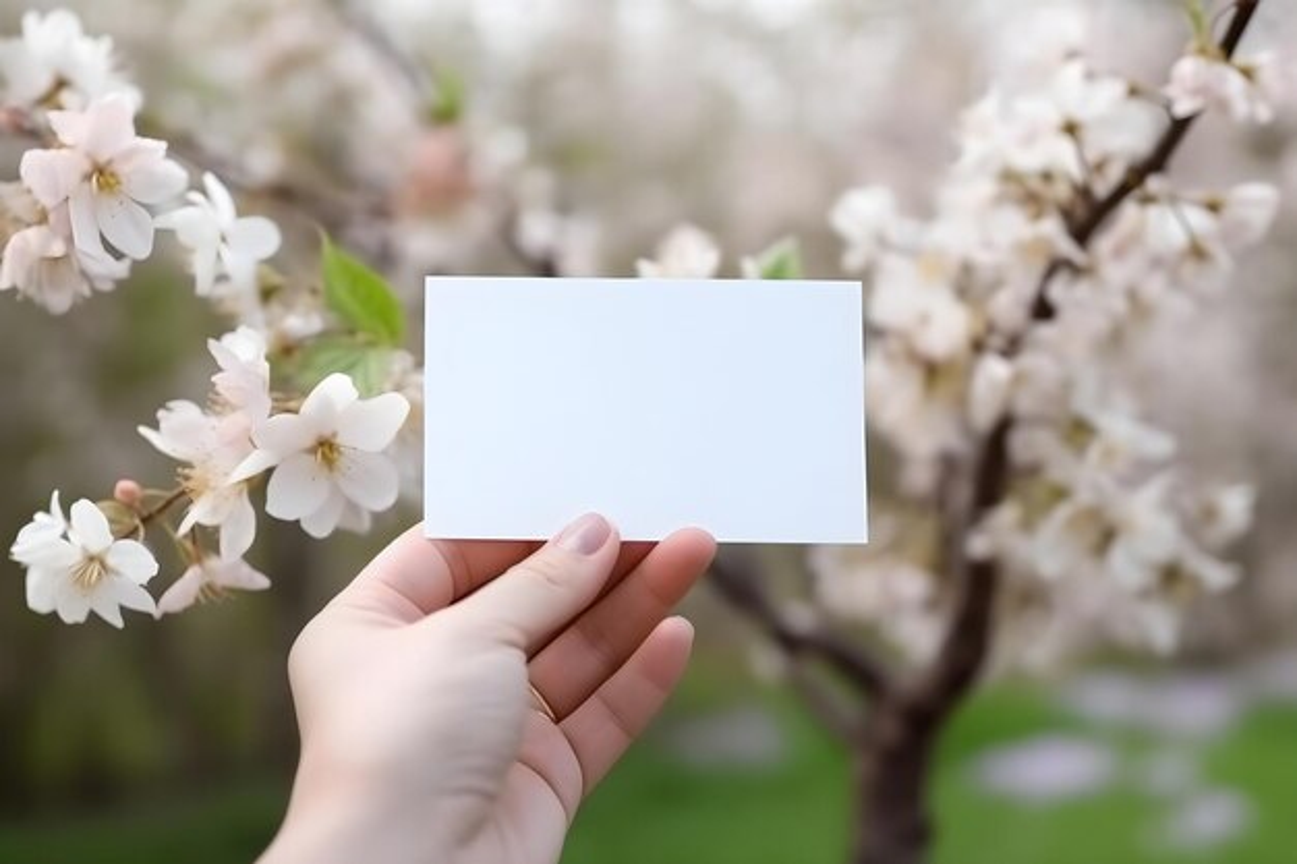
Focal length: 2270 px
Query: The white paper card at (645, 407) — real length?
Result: About 4 inches.
